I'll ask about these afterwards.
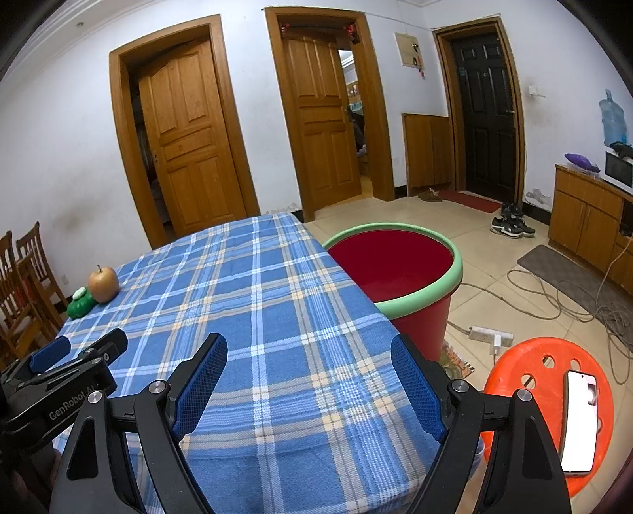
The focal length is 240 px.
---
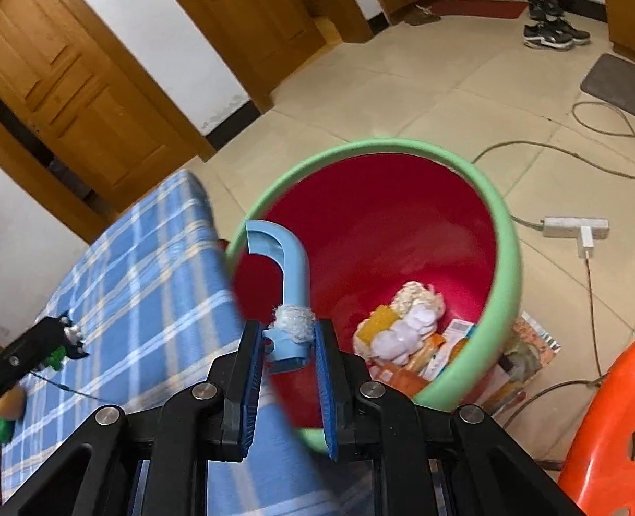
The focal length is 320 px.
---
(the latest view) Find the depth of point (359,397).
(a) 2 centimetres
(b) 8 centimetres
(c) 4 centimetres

b

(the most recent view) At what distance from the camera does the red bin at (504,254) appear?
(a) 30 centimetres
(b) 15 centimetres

b

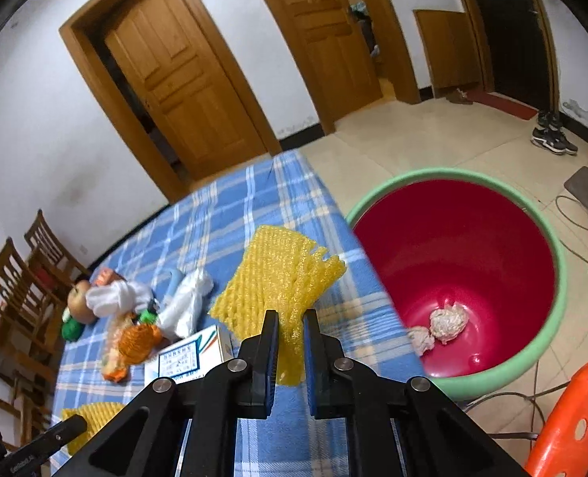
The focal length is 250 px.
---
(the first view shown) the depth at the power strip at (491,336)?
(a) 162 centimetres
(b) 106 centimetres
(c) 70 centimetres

c

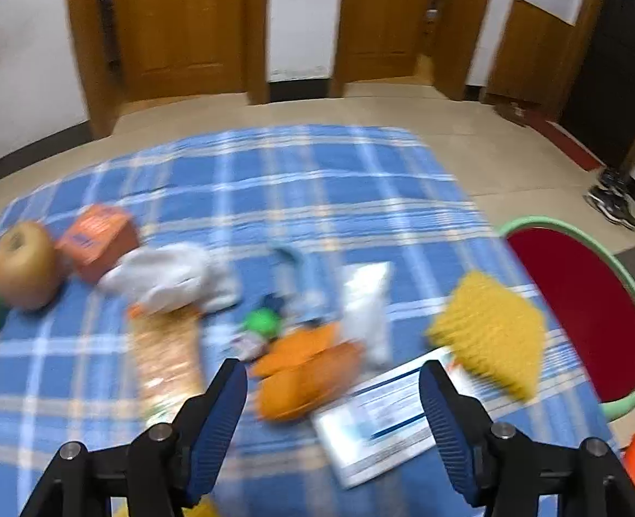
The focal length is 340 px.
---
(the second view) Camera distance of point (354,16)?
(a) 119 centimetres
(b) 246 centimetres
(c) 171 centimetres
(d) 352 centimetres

c

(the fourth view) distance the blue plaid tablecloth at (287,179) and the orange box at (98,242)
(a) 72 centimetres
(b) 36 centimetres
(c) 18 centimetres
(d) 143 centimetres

c

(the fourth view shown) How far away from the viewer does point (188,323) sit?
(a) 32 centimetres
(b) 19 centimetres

b

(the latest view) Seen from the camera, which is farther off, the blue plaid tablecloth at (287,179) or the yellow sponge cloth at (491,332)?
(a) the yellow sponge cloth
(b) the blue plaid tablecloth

b

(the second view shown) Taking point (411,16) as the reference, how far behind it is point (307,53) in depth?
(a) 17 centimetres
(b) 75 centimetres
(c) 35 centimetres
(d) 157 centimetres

c

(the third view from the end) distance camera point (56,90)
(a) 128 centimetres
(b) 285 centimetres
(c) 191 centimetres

a

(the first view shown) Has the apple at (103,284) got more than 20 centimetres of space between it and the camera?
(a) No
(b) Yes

b

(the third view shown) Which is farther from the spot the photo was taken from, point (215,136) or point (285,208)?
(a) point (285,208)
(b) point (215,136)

b

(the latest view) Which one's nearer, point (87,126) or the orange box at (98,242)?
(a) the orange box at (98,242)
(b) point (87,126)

a

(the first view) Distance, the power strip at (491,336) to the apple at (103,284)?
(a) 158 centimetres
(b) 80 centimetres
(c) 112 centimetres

c

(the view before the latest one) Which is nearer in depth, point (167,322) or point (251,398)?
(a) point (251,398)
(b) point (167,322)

a

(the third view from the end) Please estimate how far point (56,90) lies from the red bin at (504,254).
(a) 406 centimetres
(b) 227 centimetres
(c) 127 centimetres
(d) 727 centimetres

b

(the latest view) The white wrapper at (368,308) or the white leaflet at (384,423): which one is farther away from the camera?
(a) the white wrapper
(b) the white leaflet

a

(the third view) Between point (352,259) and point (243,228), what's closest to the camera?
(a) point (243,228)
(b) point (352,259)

b

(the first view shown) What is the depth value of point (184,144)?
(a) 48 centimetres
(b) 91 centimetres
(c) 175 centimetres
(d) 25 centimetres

c

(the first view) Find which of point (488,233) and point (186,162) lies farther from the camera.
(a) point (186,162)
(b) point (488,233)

a

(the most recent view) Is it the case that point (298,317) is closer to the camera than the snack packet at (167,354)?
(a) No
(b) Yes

a

